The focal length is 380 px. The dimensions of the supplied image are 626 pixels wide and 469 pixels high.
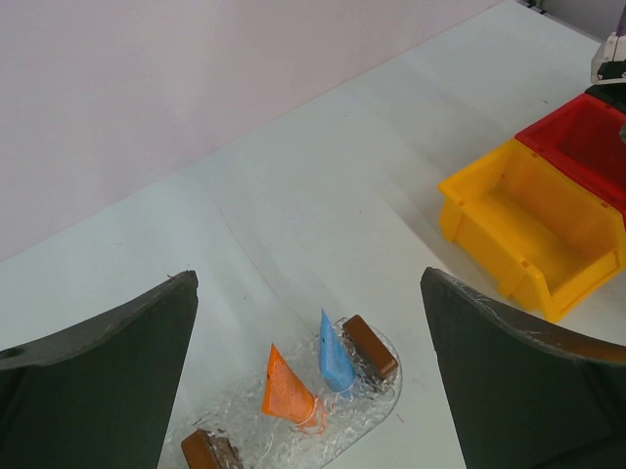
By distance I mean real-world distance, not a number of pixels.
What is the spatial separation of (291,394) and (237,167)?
38.8cm

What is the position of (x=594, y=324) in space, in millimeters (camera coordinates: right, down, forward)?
(295, 93, 401)

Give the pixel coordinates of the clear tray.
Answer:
[383,405]

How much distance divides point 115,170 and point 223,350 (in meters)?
0.297

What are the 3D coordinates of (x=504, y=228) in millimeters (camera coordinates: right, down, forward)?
(234, -11, 473)

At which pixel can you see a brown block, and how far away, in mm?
(371,346), 338 mm

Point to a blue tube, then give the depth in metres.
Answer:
(335,357), 0.287 metres

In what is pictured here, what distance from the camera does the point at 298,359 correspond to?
16.42 inches

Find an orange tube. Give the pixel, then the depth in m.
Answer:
(286,388), 0.275 m

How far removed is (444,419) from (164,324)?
34.3 cm

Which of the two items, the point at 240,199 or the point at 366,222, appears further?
the point at 240,199

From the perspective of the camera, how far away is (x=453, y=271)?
0.452 metres

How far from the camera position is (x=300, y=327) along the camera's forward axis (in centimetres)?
43.8

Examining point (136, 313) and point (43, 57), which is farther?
point (43, 57)

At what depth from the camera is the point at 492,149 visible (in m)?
0.543

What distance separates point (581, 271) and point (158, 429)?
428 millimetres

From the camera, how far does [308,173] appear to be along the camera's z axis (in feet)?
1.837

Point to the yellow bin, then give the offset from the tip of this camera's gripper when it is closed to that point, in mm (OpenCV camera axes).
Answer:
(533, 230), offset (268, -27, 316)

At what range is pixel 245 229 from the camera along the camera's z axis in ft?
1.709

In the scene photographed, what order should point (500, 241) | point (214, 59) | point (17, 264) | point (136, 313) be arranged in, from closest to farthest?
point (136, 313)
point (500, 241)
point (214, 59)
point (17, 264)

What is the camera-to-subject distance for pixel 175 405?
0.409m

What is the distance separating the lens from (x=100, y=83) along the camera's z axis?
1.446ft
